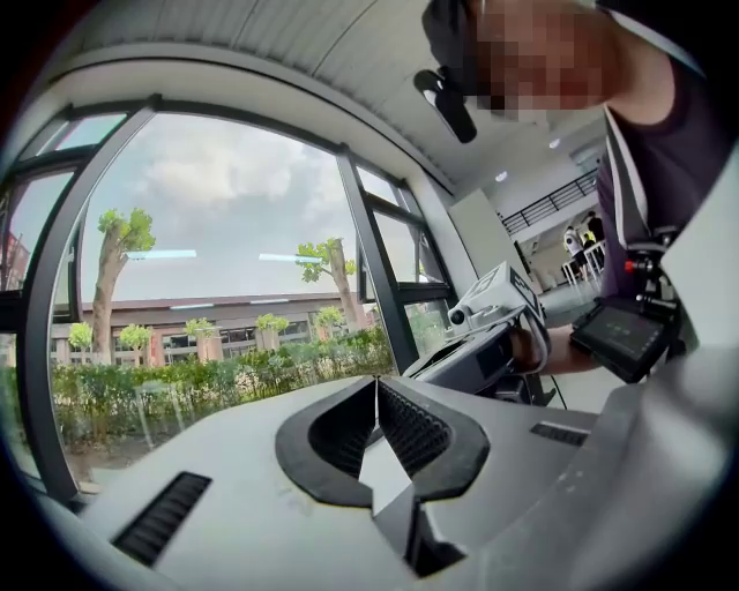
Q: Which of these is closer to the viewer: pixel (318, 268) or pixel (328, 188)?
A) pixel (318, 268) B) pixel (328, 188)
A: A)
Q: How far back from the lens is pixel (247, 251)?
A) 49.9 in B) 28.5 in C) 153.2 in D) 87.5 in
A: B)
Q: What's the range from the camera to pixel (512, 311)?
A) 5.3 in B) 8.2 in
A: A)
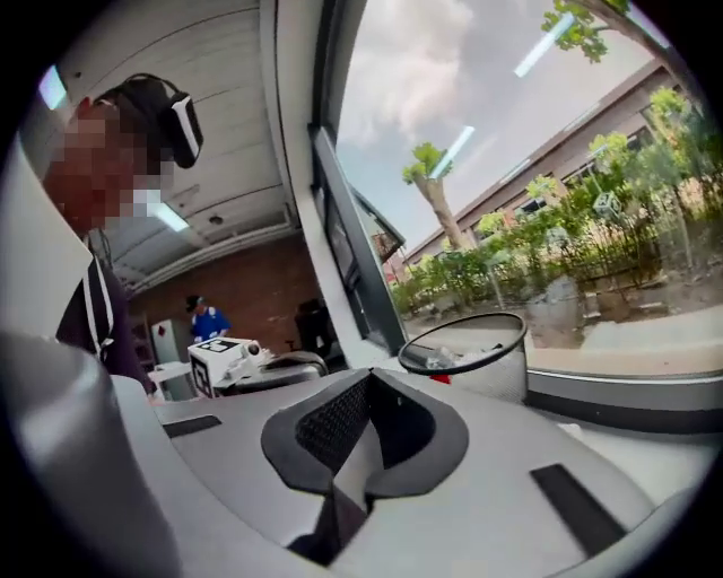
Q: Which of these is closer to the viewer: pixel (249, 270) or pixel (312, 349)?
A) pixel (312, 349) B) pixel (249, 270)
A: A)
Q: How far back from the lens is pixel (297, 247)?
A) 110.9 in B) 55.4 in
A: A)
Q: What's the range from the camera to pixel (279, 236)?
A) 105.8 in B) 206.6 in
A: A)
